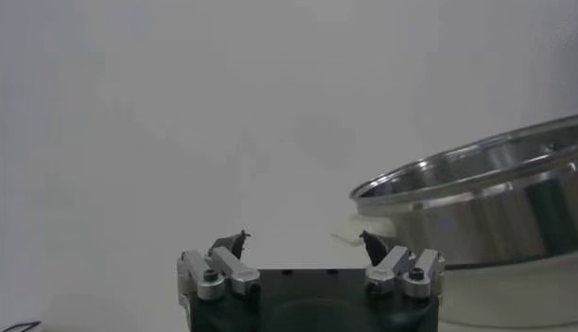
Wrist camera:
Q1. What is the direct line distance between the spot at pixel (78,119) and the spot at pixel (97,177)?
a. 6 cm
b. 11 cm
c. 8 cm
d. 4 cm
A1. b

Q2. Using depth, how far is the spot at pixel (415,143) from the spot at pixel (483,229)?
a. 29 cm
b. 51 cm
c. 17 cm
d. 10 cm
A2. b

Q3. Given the spot at pixel (78,119) and the spot at pixel (415,143), return the one closer to the camera.
a. the spot at pixel (78,119)
b. the spot at pixel (415,143)
A3. a

Q4. Estimate the distance from the camera to the spot at pixel (52,253).
a. 152 cm
b. 248 cm
c. 93 cm
d. 57 cm
A4. d

Q5. Looking at this photo, what's the depth of the spot at pixel (483,229)?
a. 24 cm
b. 16 cm
A5. a

Q6. If I'm looking through this camera, how far away is the spot at pixel (486,88)?
a. 36 cm
b. 166 cm
c. 77 cm
d. 16 cm
A6. c

